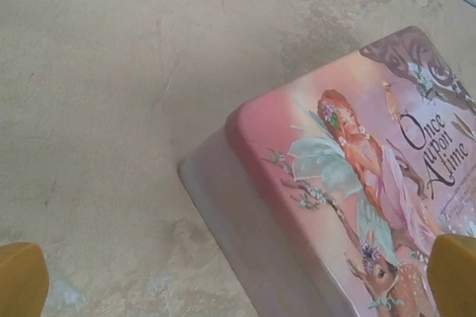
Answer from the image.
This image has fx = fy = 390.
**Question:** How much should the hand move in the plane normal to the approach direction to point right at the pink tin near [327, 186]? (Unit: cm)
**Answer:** 5.1 cm right and 5.3 cm down.

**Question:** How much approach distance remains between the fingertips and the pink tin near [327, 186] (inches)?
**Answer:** 3.9 in.

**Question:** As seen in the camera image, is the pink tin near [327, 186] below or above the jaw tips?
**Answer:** Above.

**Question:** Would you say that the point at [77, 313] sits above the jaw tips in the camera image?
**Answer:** No.

